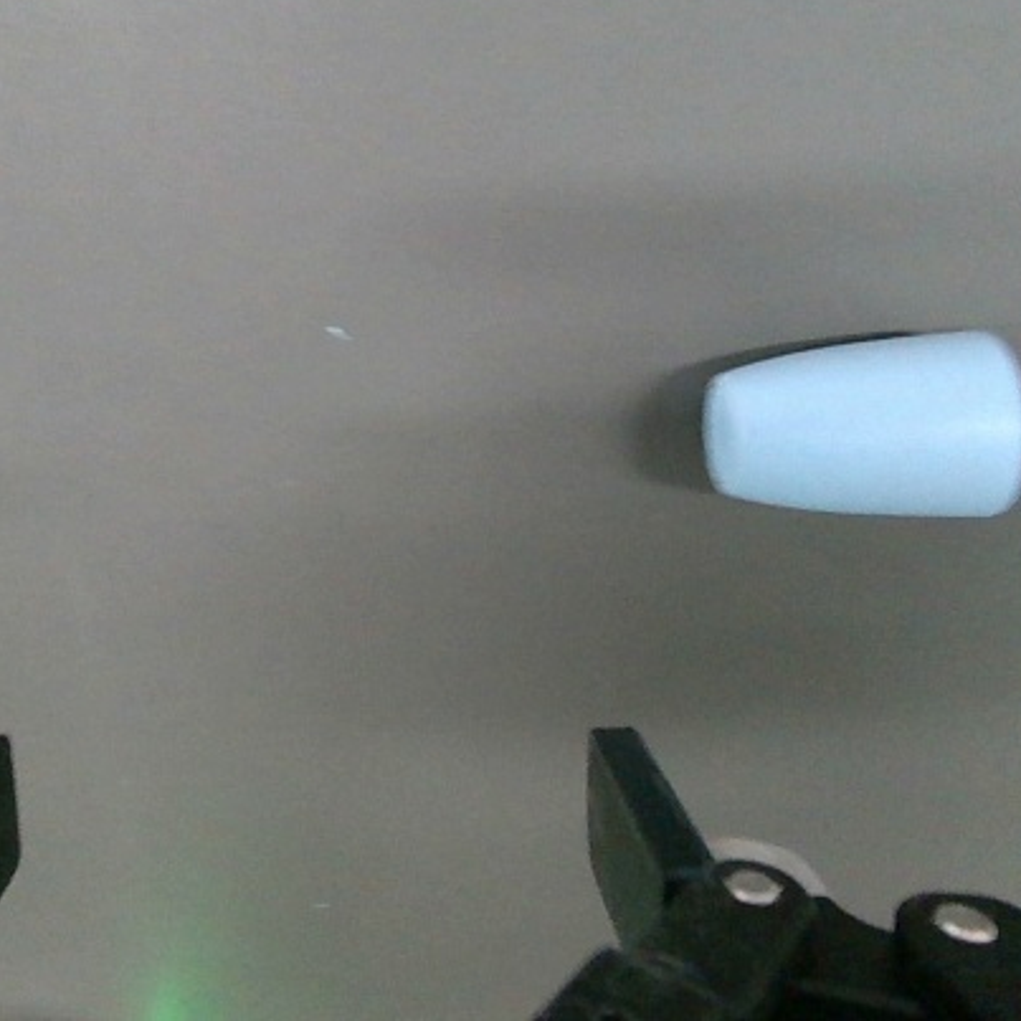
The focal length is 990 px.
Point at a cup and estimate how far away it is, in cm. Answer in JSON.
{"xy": [898, 424], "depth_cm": 37.7}
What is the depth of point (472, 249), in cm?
42.0
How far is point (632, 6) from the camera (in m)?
0.381
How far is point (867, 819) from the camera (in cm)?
54.9
